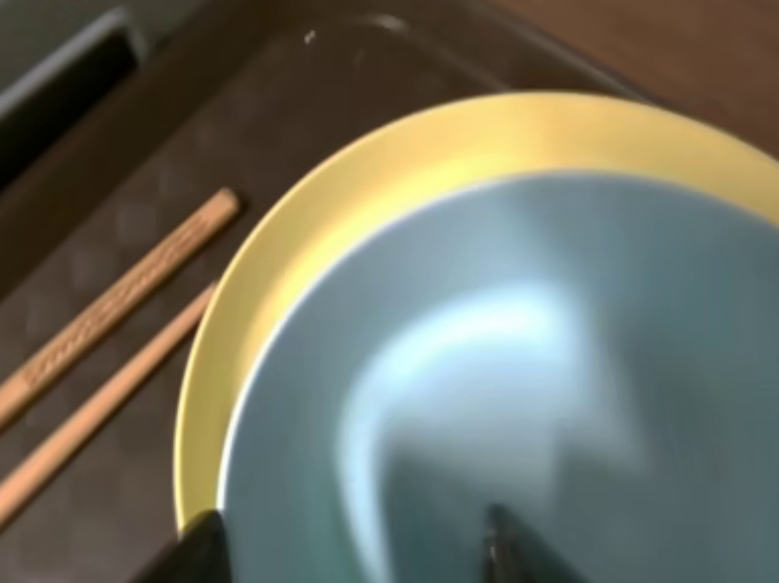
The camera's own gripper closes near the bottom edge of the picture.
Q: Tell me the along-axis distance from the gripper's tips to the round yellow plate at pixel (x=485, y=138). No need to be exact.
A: That'd be 11 centimetres.
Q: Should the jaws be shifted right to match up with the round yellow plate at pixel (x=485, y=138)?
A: yes
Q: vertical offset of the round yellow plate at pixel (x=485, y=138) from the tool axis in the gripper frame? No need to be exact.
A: Go 4 centimetres up.
